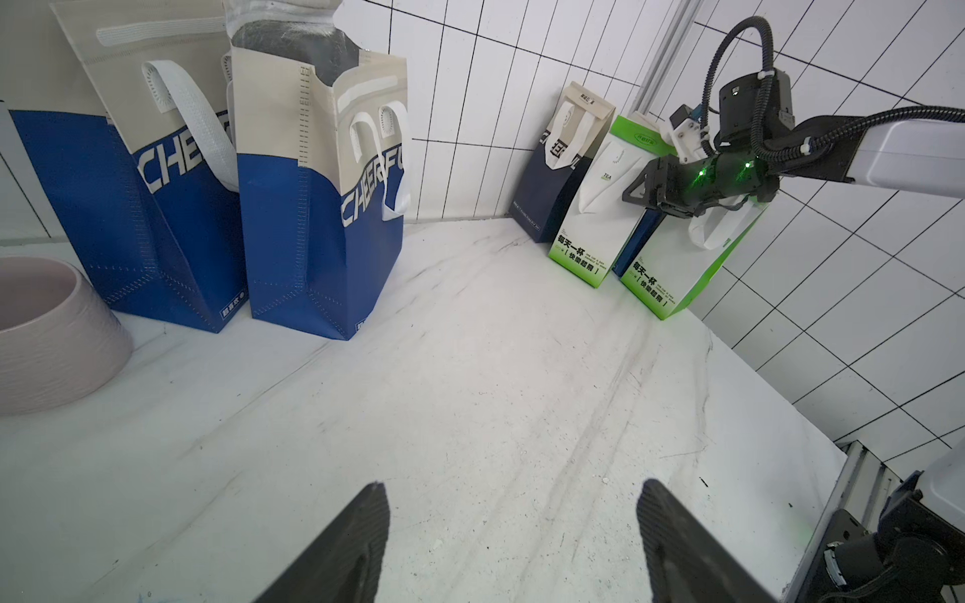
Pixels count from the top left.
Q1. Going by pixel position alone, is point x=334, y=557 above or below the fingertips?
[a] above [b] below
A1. b

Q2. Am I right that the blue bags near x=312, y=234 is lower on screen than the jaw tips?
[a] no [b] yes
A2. a

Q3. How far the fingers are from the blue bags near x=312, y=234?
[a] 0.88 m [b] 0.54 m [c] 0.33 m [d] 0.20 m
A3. c

